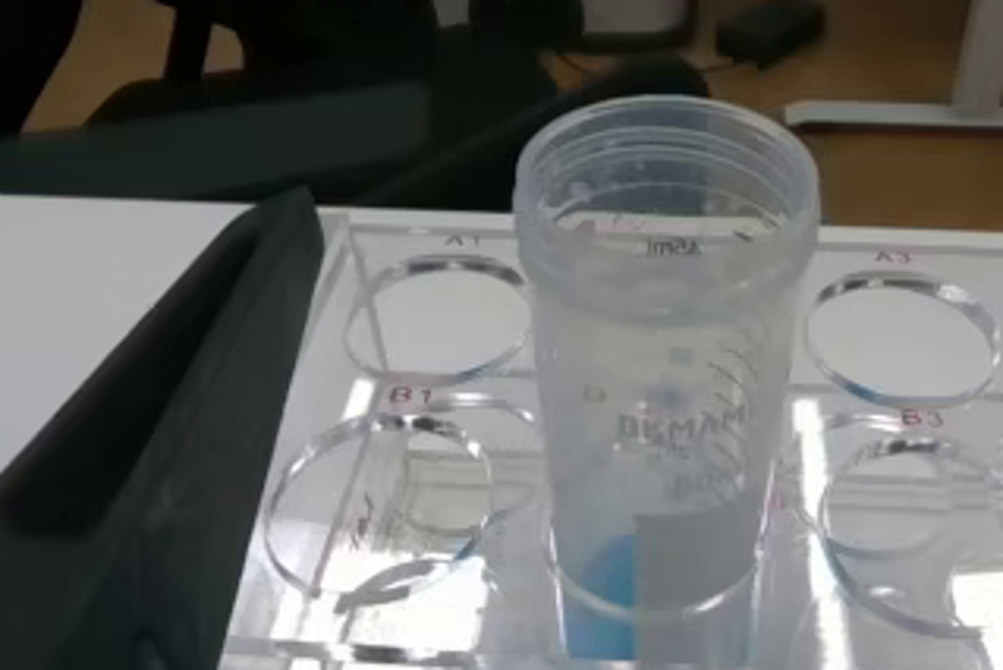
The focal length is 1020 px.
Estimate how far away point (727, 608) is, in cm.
12.3
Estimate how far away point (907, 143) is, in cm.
161.0
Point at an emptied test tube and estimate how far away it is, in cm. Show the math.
Position in the image: (668, 180)
Endpoints: (545, 427), (784, 427)
Size in pixels = 784 - 545 = 239 px
Actual size ≈ 2.6 cm
Distance from the camera = focal length × actual size / size in pixels = 1020 × 2.6 / 239 = 11.1 cm
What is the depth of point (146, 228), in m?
0.292
